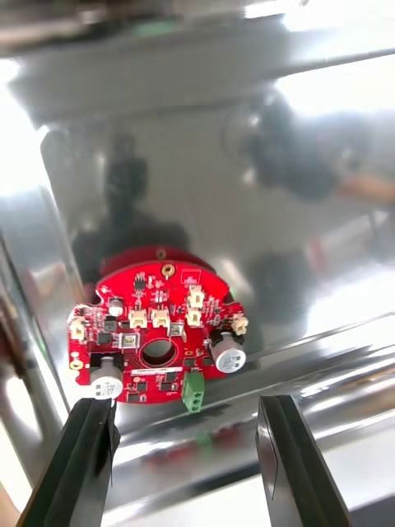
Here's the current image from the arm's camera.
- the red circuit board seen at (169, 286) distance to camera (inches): 6.2
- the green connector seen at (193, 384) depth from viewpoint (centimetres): 17.5
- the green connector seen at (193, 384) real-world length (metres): 0.022
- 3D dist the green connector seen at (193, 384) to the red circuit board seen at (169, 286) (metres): 0.060
